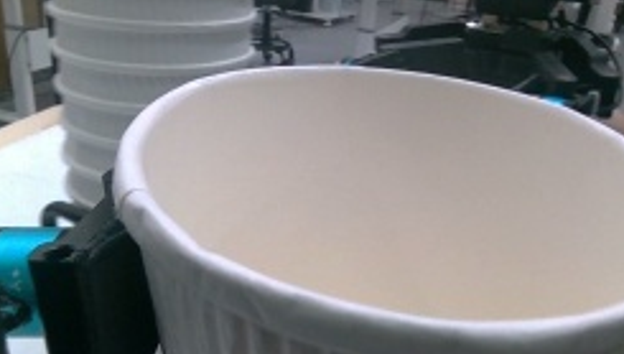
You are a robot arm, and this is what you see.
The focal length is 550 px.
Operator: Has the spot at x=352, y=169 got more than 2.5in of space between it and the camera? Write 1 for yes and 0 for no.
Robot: 1
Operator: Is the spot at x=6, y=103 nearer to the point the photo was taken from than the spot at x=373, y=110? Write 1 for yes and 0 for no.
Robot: 0
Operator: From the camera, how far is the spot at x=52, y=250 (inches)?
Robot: around 2.9in
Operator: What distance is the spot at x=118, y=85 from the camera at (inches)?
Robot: around 7.9in
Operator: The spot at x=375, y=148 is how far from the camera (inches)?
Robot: around 4.0in
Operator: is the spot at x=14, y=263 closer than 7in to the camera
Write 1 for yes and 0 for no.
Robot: 1
